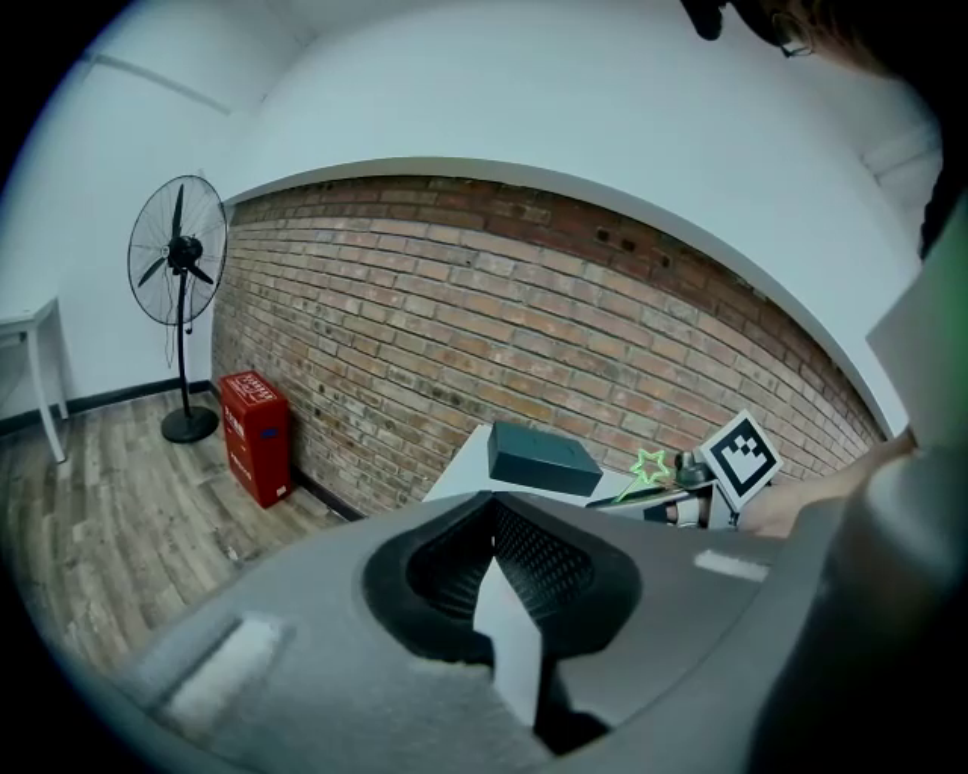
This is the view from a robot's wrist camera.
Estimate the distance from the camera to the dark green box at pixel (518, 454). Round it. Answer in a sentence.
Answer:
The depth of the dark green box at pixel (518, 454) is 43 cm.
